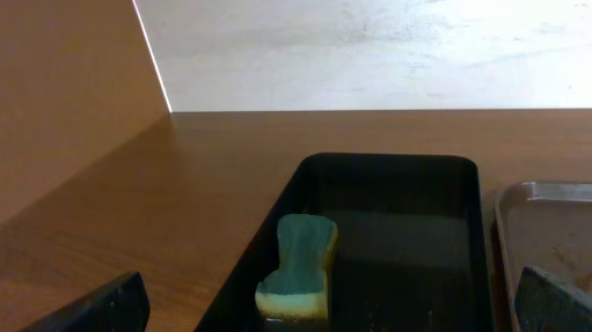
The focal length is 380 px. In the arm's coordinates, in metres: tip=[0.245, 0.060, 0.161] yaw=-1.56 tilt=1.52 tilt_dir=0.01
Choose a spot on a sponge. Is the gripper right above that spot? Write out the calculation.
Sponge: at (291, 296)
Where the gripper would land: below the image
Offset right in the image ≈ -0.048 m
Offset up in the image ≈ 0.126 m
Image right, in the arm's axes = (cos(yaw), sin(yaw)) = (cos(-1.56), sin(-1.56)) = (0.011, -1.000)
Image up, in the arm's axes = (-sin(yaw), cos(yaw)) = (1.000, 0.011)
Move = offset right * image right + offset up * image up = -0.048 * (0.011, -1.000) + 0.126 * (1.000, 0.011) = (0.125, 0.049) m
Goal = tip + move = (0.245, 0.060) + (0.125, 0.049) = (0.370, 0.109) m
Distance to move = sqrt(0.125^2 + 0.049^2) = 0.134 m
Lined up (within 0.02 m)? 0.134 >= 0.02, so no
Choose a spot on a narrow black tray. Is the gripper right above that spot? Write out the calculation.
Narrow black tray: at (411, 314)
Where the gripper would land: below the image
Offset right in the image ≈ 0.040 m
Offset up in the image ≈ 0.125 m
Image right, in the arm's axes = (cos(yaw), sin(yaw)) = (cos(-1.56), sin(-1.56)) = (0.011, -1.000)
Image up, in the arm's axes = (-sin(yaw), cos(yaw)) = (1.000, 0.011)
Move = offset right * image right + offset up * image up = 0.040 * (0.011, -1.000) + 0.125 * (1.000, 0.011) = (0.125, -0.039) m
Goal = tip + move = (0.245, 0.060) + (0.125, -0.039) = (0.370, 0.021) m
Distance to move = sqrt(0.125^2 + (-0.039)^2) = 0.131 m
Lined up (within 0.02 m)? 0.131 >= 0.02, so no
